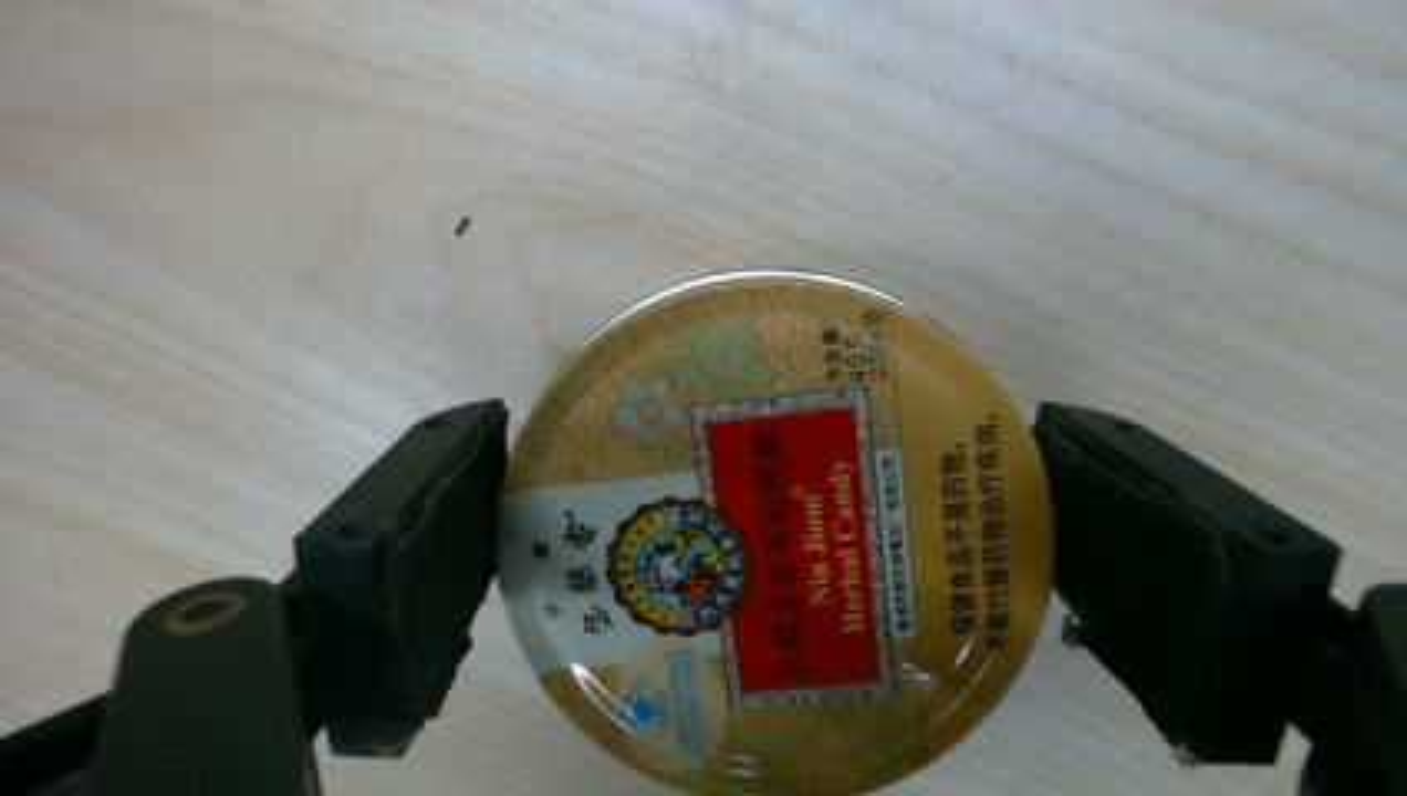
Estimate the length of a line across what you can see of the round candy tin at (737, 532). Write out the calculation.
True size ~ 5.7 cm
Endpoints: (502, 532), (1050, 532)
Apparent size = 1050 - 502 = 548 px
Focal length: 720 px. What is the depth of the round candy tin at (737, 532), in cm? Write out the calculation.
Depth = focal length * true size / apparent size = 720 * 5.7 / 548 = 7.5 cm
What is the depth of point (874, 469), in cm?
7.2
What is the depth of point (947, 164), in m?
0.102
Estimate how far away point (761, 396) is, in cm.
7.2
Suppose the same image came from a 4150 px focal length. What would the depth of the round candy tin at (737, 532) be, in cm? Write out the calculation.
Depth = focal length * true size / apparent size = 4150 * 5.7 / 548 = 43.2 cm
